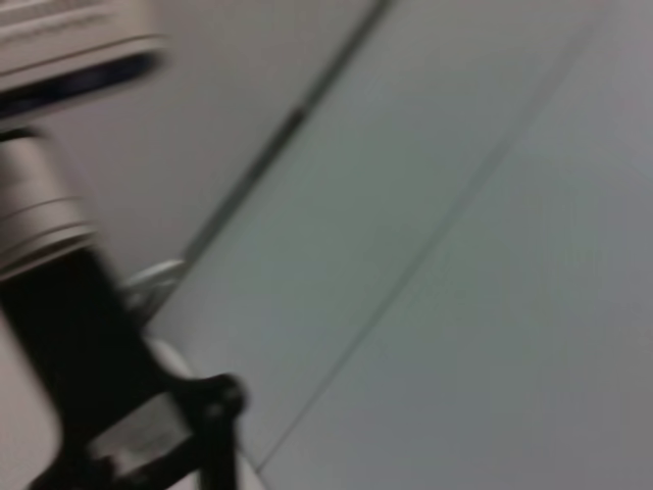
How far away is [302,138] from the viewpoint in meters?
0.768

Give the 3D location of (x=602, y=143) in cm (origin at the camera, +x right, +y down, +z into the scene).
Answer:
(23.4, -9.0, 54.1)

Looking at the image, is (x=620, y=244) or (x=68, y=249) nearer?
(x=68, y=249)

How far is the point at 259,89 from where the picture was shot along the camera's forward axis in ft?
2.406

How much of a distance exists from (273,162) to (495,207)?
0.310 metres

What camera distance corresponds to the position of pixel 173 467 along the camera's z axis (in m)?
0.238

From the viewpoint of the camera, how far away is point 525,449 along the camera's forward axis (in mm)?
496

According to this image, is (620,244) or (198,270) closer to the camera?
(620,244)

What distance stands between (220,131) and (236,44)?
0.105 metres

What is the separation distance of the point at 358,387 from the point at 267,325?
15.1 centimetres

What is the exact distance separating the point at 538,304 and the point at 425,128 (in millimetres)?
229

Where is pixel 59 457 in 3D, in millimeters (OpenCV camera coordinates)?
(-100, 78, 229)

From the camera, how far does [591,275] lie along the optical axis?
1.687 ft

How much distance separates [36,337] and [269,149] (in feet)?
1.909

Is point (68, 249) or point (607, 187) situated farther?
point (607, 187)

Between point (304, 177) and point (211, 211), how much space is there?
138 millimetres

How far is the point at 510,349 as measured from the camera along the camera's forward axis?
53.2cm

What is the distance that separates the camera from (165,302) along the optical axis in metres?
0.824

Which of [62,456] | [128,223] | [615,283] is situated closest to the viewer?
[62,456]

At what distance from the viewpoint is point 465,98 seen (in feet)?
2.092

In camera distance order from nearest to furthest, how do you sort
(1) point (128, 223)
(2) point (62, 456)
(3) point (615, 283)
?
(2) point (62, 456)
(3) point (615, 283)
(1) point (128, 223)

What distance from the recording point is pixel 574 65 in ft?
1.893

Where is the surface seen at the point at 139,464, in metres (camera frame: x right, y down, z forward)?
(-0.072, 0.082, 0.233)
